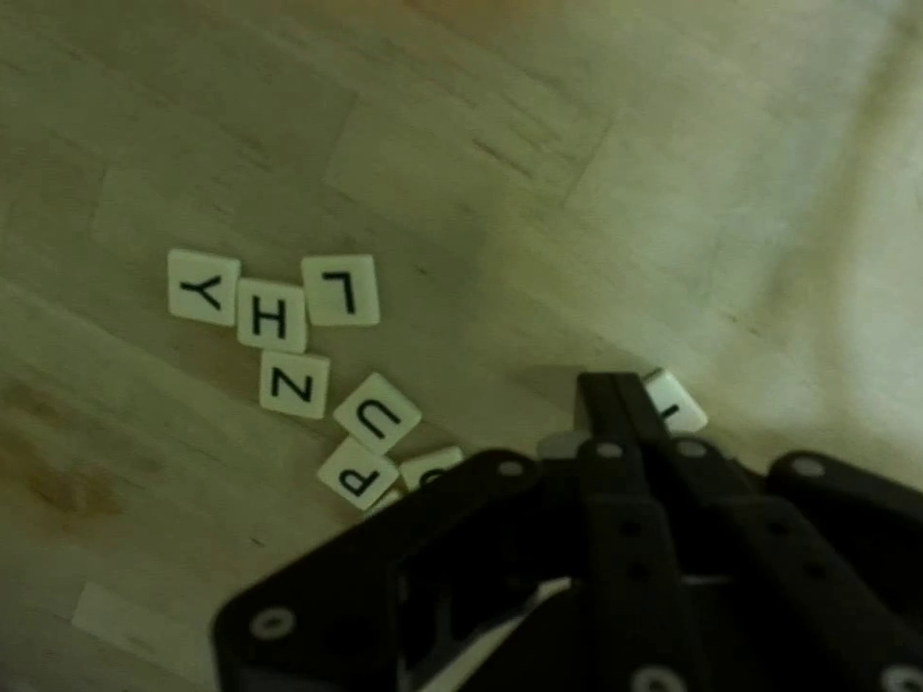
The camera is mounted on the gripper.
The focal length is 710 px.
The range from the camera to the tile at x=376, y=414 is 19.7 cm.
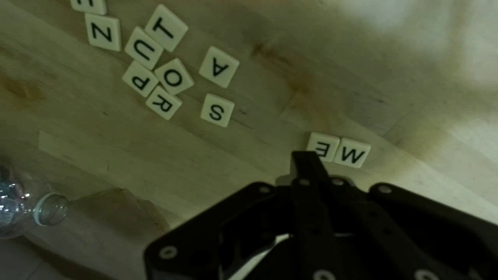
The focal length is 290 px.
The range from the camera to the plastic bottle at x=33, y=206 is 23.4 cm.
